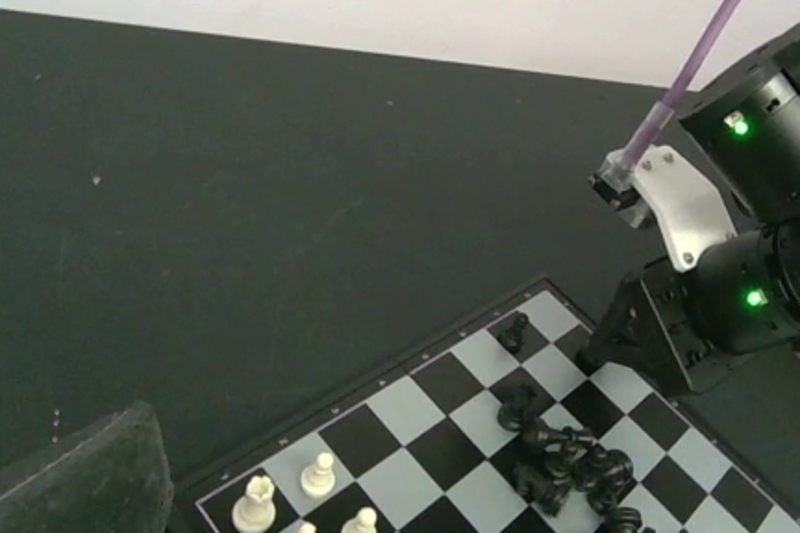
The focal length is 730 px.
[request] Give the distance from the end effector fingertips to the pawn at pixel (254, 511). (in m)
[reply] 0.258m
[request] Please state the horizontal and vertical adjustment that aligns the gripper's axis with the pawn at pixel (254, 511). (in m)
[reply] 0.107m to the left / 0.180m down
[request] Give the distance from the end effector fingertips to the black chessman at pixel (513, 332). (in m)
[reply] 0.357m
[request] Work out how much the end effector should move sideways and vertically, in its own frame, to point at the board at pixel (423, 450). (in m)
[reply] 0.042m to the left / 0.203m down
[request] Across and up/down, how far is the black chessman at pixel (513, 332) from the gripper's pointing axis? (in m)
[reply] 0.005m to the right / 0.193m down
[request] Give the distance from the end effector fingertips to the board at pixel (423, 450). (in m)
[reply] 0.295m
